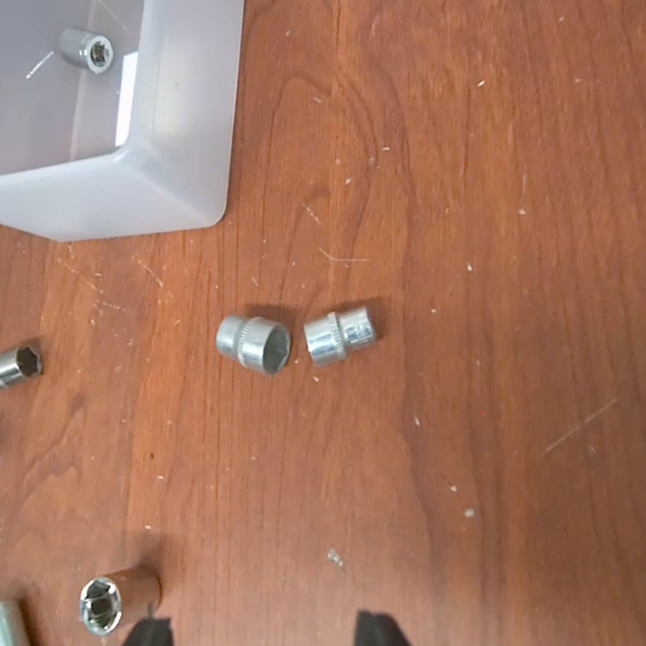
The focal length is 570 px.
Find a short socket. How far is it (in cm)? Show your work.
Position in the image: (253, 343)
Edges: (218, 330), (289, 354)
Apparent size = √((289 − 218)² + (354 − 330)²) = 75 px
True size ≈ 2.7 cm
Depth = focal length × true size ÷ apparent size = 570 × 2.7 ÷ 75 = 20.5 cm
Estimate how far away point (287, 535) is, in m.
0.202
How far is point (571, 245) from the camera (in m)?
0.182
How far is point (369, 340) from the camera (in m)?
0.195
